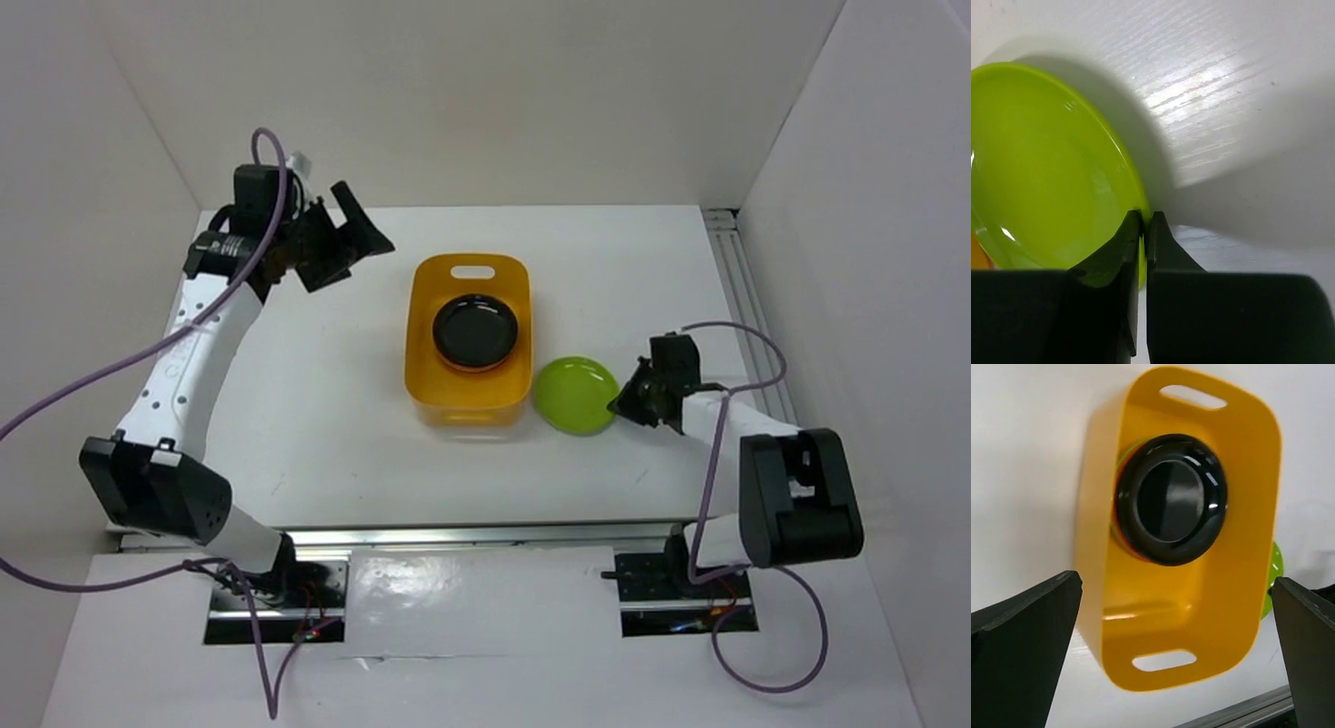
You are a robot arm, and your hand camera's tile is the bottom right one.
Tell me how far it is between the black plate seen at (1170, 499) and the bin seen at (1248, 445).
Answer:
12.3 cm
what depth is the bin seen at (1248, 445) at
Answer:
43.2 cm
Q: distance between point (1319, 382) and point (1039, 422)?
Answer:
48.4 cm
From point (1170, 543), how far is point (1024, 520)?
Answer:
15.9 cm
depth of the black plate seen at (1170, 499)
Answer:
40.9 cm
